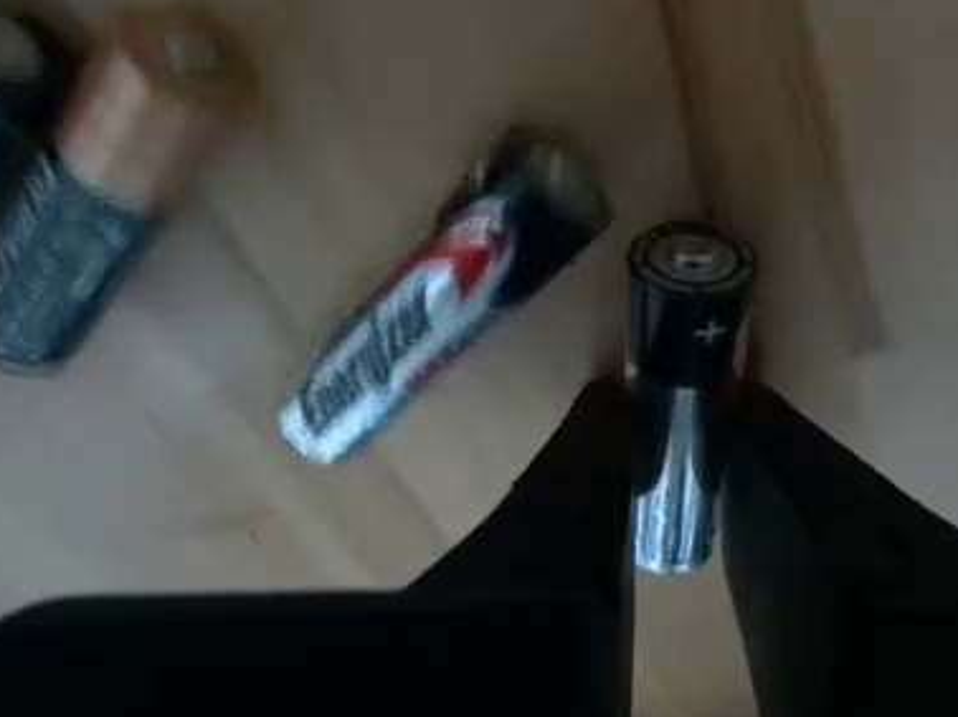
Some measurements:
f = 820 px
If a loop walks image rows from top to bottom, which of the large silver battery at pixel (688, 257) or the copper-topped battery at pixel (166, 89) does it hit first?
A) the large silver battery
B) the copper-topped battery
B)

Suppose something hits the large silver battery at pixel (688, 257) on the side opposite the copper-topped battery at pixel (166, 89). Does the large silver battery at pixel (688, 257) move left or right in the image?
A) right
B) left
B)

Suppose the robot picks up the large silver battery at pixel (688, 257), then the copper-topped battery at pixel (166, 89). Which way does its hand move between the picks, right or left?
A) left
B) right
A)

